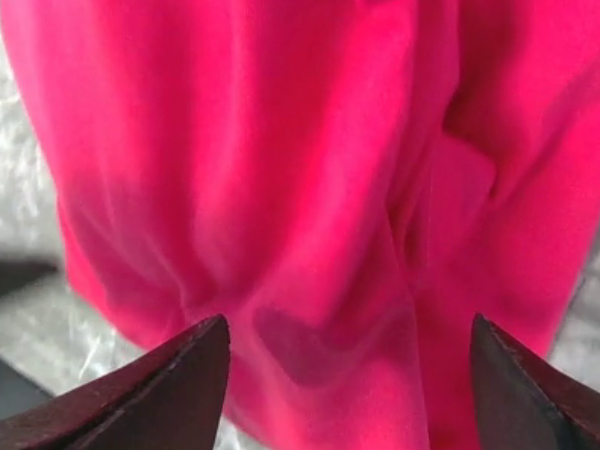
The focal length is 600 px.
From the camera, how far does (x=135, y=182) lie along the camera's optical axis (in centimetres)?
18.2

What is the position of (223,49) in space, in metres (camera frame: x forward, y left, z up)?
(0.145, 0.018, 0.041)

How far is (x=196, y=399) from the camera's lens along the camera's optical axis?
4.82 inches

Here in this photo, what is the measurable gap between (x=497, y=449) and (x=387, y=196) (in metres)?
0.057

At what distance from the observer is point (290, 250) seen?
0.149 meters

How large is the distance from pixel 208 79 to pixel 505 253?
88 mm

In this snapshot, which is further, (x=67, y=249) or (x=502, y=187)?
(x=67, y=249)

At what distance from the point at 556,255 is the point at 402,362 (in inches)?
1.95

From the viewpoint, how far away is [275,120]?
0.433ft

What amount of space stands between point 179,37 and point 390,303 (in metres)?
0.084

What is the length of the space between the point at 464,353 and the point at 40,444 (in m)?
0.126

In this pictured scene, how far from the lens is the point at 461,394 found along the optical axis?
17.6cm

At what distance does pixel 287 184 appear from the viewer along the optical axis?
14.2 cm

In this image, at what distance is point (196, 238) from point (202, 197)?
0.017m

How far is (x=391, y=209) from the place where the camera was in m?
0.137

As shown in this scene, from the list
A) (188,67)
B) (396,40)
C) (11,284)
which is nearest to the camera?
(396,40)

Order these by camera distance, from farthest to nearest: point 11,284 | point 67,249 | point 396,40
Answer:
point 67,249 > point 11,284 > point 396,40

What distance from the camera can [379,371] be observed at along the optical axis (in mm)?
159

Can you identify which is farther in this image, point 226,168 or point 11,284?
point 11,284

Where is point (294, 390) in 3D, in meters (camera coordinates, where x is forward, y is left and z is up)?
(0.168, 0.001, -0.047)

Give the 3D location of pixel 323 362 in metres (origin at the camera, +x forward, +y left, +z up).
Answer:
(0.157, -0.006, -0.037)

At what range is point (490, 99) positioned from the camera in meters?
0.131
